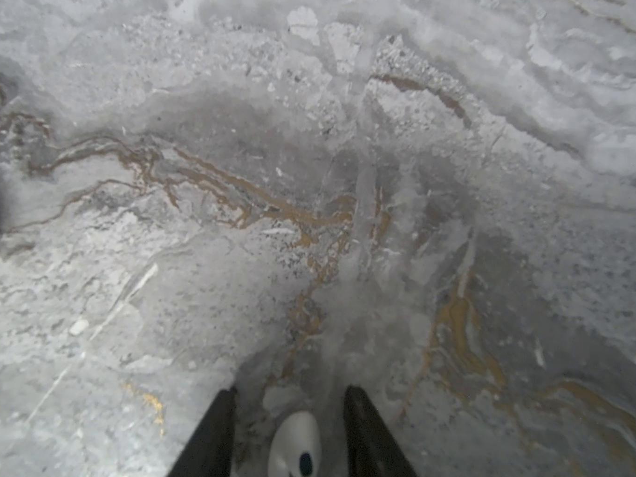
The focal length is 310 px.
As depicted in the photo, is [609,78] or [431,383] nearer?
[431,383]

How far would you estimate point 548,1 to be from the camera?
0.421 feet

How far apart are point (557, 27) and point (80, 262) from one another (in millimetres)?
194

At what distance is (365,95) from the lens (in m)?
0.117

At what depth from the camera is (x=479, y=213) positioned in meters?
0.114

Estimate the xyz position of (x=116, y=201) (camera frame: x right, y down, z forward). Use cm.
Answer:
(-7.1, -1.2, 10.4)

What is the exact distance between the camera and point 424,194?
113 millimetres

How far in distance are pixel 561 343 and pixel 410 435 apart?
57mm

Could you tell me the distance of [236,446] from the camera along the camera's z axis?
97 millimetres

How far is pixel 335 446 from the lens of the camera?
99 mm

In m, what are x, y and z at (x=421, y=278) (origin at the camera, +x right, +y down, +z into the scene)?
(0.034, 0.013, 0.109)

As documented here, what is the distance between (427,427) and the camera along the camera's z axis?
10.3 cm

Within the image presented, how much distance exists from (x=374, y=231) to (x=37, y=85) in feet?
0.443

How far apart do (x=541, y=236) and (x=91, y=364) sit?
156mm

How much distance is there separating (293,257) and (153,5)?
0.108m

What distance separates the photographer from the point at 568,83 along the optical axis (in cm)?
12.4

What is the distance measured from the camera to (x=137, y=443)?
0.094 m

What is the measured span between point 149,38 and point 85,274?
0.086m

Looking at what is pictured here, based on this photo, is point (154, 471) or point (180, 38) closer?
point (154, 471)

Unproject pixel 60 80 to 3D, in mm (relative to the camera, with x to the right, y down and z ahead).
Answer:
(-97, -56, 108)
